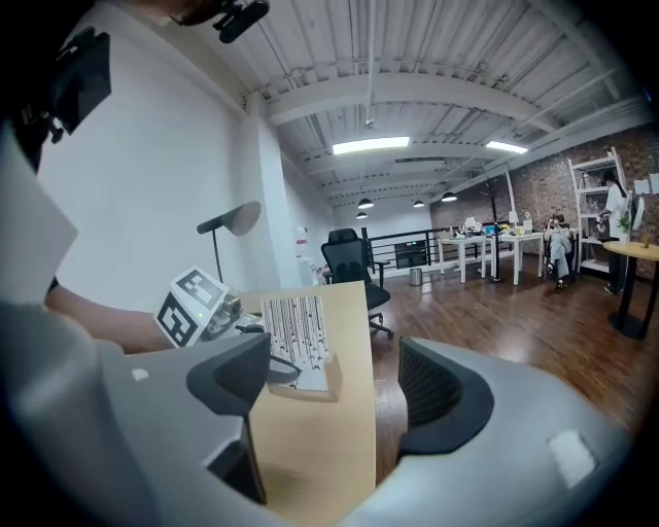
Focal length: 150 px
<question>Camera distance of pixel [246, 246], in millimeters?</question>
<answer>1362</answer>
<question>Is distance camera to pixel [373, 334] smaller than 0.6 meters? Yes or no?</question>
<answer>No.</answer>
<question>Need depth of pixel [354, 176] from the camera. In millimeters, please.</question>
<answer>4197</answer>
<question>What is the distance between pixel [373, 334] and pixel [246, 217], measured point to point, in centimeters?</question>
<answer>153</answer>
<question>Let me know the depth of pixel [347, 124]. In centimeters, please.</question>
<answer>209</answer>
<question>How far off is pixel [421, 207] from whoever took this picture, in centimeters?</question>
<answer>422</answer>
